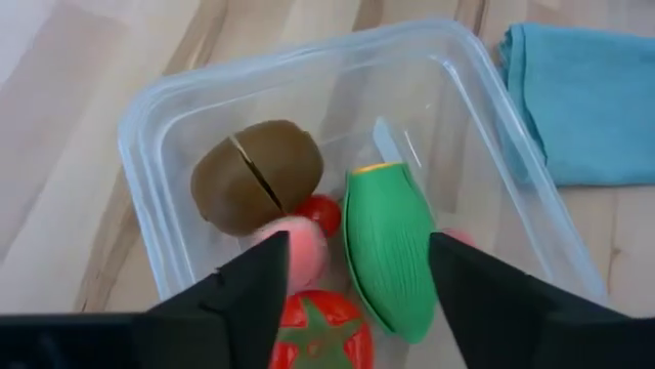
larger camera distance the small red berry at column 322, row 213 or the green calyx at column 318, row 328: The small red berry
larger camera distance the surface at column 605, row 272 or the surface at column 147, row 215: The surface at column 605, row 272
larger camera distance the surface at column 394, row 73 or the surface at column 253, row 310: The surface at column 394, row 73
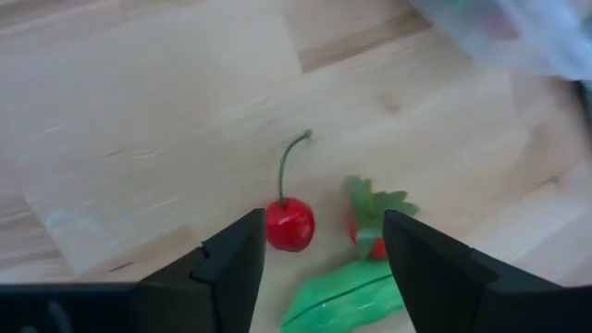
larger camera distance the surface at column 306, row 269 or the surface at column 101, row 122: The surface at column 306, row 269
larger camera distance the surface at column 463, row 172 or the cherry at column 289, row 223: The surface at column 463, row 172
